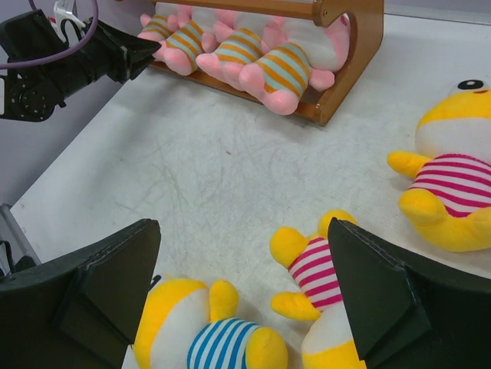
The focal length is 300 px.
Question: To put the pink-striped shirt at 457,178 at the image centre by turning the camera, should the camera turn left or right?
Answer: right

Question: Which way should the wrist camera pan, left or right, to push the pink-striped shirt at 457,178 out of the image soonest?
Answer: left

